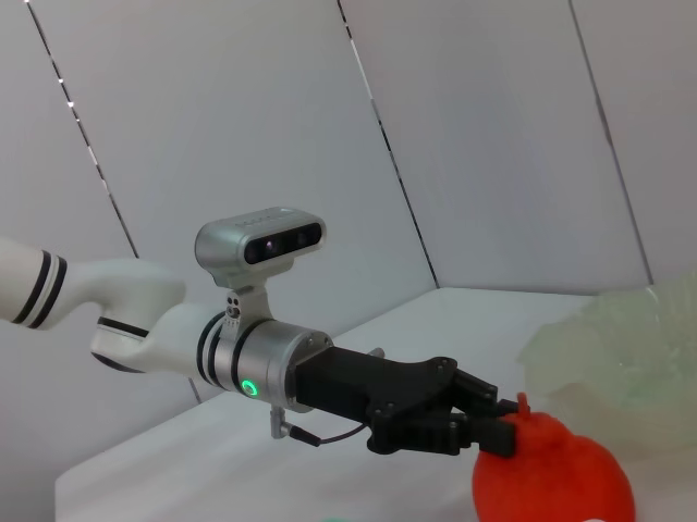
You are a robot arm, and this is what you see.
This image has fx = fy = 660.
how far away is the spot at column 376, row 491 from the spot at column 408, row 16
Give it in inches.
Answer:
It comes to 23.9 inches.
What's the range from the camera to the spot at column 2, row 175 in inches?
Answer:
Around 31.7 inches.
Depth to the spot at column 195, row 166, please. Give it in inches.
Answer:
Roughly 35.4 inches.
What depth does the camera see the spot at column 130, row 400 at in inches?
Answer:
Roughly 34.4 inches.
is the spot at column 408, row 16 more distant from the lens than the spot at column 376, row 491
(Y/N)
Answer:
Y
What's the range from the camera to the spot at column 469, row 128 in inches?
Answer:
I'd estimate 33.1 inches.
